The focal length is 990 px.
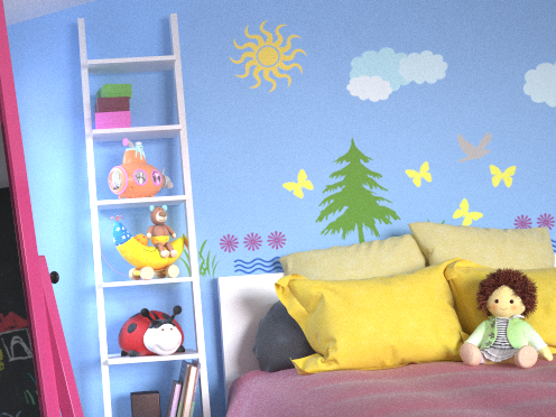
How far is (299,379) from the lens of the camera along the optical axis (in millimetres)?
3277

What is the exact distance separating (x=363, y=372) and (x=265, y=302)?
0.77 m

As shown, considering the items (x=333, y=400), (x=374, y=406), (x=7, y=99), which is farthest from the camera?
(x=333, y=400)

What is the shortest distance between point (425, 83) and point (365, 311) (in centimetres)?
121

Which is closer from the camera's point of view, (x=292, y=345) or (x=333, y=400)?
(x=333, y=400)

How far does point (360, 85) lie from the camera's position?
4.14 m

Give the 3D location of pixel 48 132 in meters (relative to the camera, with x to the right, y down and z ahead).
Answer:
(-0.91, -0.30, 3.89)

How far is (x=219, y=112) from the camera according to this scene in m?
4.02

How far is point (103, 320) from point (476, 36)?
6.33 ft

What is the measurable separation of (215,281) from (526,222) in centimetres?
130

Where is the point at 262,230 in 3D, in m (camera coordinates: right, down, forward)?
(-0.06, 0.09, 4.02)

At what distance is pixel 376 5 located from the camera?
4175mm

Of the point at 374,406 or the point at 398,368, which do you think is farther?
the point at 398,368

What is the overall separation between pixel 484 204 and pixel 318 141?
732mm

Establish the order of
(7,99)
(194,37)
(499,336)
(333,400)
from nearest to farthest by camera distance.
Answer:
(7,99) < (333,400) < (499,336) < (194,37)

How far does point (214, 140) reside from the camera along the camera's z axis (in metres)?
4.01

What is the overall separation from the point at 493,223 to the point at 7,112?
2545 millimetres

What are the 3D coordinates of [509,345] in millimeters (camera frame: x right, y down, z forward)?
(746, 449, 3309)

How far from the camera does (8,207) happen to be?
82.5 inches

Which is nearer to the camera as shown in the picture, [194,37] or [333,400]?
[333,400]

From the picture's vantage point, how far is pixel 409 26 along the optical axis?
419cm

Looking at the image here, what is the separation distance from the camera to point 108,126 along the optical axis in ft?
12.2

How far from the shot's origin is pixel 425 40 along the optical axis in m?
4.20
